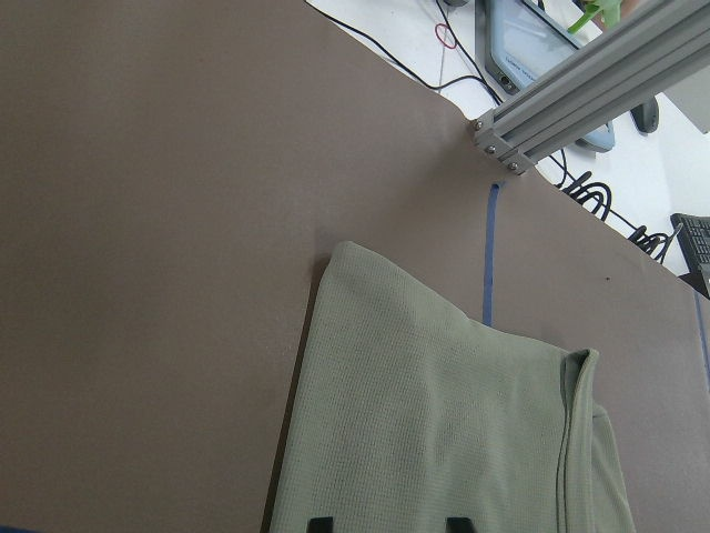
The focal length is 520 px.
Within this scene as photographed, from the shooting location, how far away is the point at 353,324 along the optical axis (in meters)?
0.341

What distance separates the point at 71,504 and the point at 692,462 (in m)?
0.589

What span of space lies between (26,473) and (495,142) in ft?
1.409

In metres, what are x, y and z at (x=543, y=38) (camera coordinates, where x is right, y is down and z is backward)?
(0.322, -0.397, -0.884)

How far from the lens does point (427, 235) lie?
0.415 meters

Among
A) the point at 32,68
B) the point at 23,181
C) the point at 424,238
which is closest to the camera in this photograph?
the point at 23,181

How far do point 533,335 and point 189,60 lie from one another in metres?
0.349

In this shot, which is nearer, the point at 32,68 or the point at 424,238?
the point at 32,68

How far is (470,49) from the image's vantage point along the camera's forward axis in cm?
76.8

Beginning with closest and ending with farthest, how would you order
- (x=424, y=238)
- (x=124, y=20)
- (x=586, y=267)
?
(x=124, y=20), (x=424, y=238), (x=586, y=267)

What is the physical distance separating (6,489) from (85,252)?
110mm

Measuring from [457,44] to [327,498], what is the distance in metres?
0.669

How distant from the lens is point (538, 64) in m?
0.836

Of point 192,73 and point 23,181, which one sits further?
point 192,73

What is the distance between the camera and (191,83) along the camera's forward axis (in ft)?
1.080

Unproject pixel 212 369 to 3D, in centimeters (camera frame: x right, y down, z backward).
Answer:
(-7.7, 5.3, -27.7)

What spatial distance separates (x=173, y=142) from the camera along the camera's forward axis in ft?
1.013

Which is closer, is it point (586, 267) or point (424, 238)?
point (424, 238)

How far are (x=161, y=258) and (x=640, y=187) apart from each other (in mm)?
939

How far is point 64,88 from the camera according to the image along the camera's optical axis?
0.280m

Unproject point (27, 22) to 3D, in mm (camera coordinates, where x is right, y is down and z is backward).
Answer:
(-180, -135, -280)

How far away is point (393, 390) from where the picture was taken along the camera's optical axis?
0.343 meters

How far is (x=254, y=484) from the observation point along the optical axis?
0.884ft
